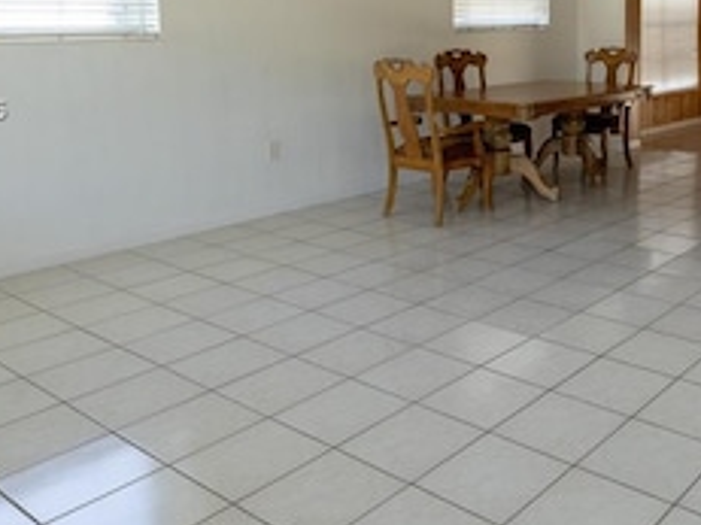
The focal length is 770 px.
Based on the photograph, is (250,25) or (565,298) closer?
(565,298)

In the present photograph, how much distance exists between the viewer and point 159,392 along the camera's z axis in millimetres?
3050

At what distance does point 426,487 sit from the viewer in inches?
90.0

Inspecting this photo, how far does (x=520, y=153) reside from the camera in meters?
5.50

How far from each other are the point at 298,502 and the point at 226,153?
307 cm

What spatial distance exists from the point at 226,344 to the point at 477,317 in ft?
3.22

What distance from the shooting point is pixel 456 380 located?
2.84 m

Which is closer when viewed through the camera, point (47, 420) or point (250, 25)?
point (47, 420)

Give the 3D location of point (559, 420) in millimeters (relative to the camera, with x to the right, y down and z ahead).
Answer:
(677, 498, 2493)

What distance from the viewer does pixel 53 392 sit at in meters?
3.15

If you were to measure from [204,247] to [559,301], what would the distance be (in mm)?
2130

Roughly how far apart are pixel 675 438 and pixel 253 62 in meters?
3.58

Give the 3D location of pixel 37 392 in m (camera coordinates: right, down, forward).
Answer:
(-0.96, 0.39, 3.17)

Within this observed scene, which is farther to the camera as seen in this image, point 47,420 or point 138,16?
point 138,16

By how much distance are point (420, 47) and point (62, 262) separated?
2720 mm

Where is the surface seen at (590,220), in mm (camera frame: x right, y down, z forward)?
(1496, -245, 4675)

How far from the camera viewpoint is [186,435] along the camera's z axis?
2747 mm

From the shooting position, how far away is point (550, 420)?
8.21 ft

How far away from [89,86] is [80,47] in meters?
0.21

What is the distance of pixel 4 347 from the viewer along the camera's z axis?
3.60 metres

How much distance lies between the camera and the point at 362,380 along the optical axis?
293cm
